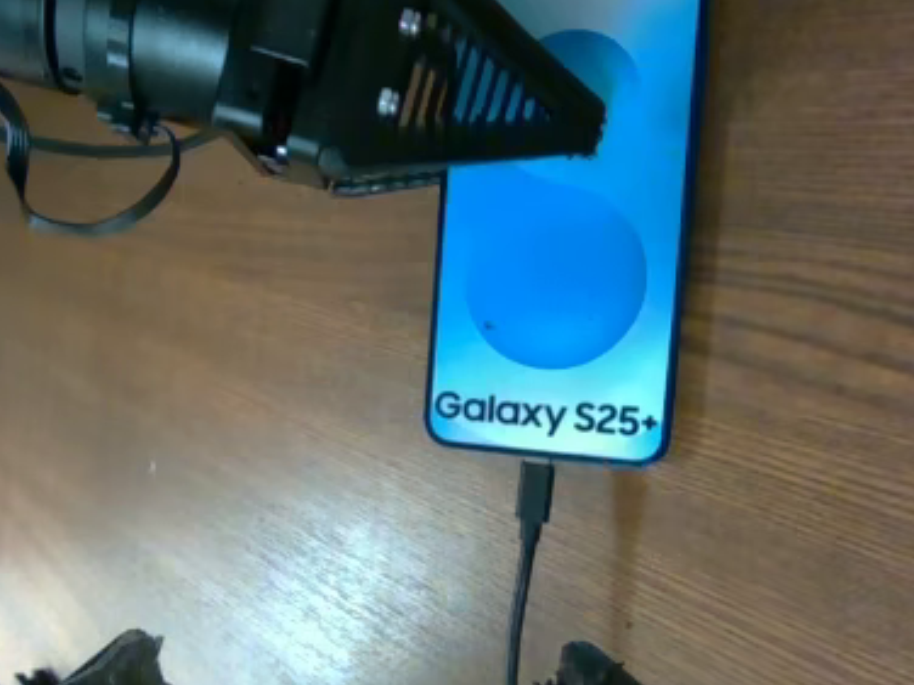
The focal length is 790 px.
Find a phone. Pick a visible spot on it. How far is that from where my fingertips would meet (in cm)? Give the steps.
Where the fingertips would meet: at (360, 676), depth: about 9.5 cm
Phone: at (560, 227), depth: about 24.3 cm
Forward = object depth - fingertip depth = 24.3 - 9.5 = 14.8 cm
Right of the fingertips: about 6.1 cm
Down from the fingertips: about -8.4 cm
Total distance = sqrt(forward^2 + right^2 + down^2) = sqrt(14.8^2 + 6.1^2 + (-8.4)^2) = 18.1 cm
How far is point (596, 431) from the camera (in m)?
0.238
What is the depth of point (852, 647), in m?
0.201
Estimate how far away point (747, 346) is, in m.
0.222
